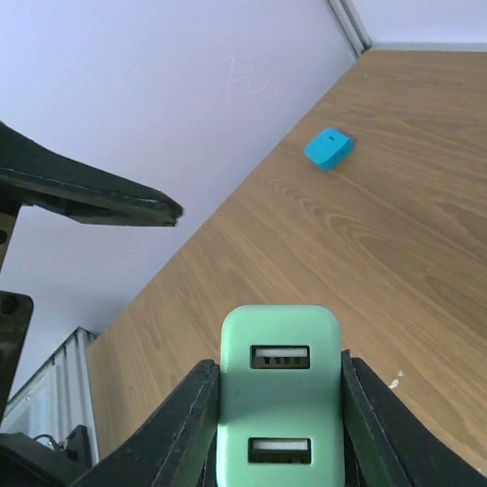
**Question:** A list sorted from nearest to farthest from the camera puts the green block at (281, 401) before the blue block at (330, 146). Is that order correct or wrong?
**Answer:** Correct

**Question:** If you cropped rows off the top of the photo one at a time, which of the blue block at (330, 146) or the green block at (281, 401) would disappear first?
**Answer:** The blue block

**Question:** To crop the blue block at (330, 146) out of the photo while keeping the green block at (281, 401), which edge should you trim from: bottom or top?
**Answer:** Top

